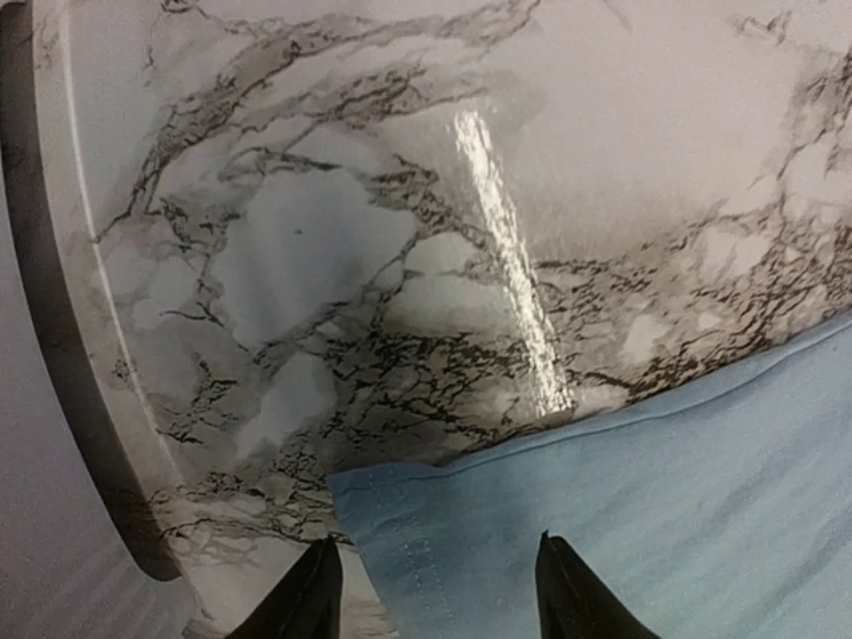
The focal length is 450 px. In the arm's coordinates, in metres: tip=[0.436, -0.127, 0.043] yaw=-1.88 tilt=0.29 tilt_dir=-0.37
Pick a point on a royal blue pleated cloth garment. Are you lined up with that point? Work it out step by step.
Royal blue pleated cloth garment: pixel (702, 498)
Where the gripper would land: (436, 499)
Error right in the picture ≈ 0.090 m
Error up in the picture ≈ -0.011 m
Picture right, in the arm's axes = (cos(yaw), sin(yaw)) = (cos(-1.88), sin(-1.88)) = (-0.304, -0.953)
Picture up, in the arm's axes = (-sin(yaw), cos(yaw)) = (0.953, -0.304)
Move = error right × picture right + error up × picture up = 0.090 × (-0.304, -0.953) + (-0.011) × (0.953, -0.304) = (-0.038, -0.082) m
Target = tip + move = (0.436, -0.127) + (-0.038, -0.082) = (0.398, -0.209) m
Distance to move = √((-0.038)² + (-0.082)²) = 0.090 m
Lined up (within 0.02 m)? 0.090 ≥ 0.02, so no
